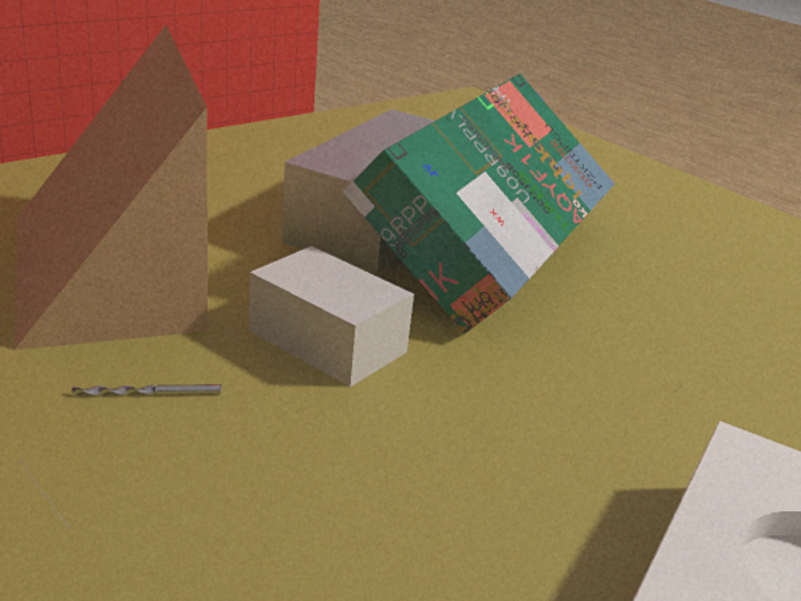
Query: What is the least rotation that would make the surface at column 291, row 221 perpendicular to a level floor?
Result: 0°
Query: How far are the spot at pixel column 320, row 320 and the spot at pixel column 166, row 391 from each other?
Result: 7 cm
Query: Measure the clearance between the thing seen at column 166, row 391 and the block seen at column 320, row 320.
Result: 4 cm
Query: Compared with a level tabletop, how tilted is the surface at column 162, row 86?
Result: 53°
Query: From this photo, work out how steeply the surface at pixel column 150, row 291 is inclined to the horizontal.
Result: 90°
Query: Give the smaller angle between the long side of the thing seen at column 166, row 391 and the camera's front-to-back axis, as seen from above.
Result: 78°
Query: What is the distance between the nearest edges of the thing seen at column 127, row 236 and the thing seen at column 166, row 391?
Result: 4 cm
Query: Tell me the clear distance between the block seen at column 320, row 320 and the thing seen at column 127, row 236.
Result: 2 cm
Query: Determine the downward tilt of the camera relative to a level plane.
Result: 30°
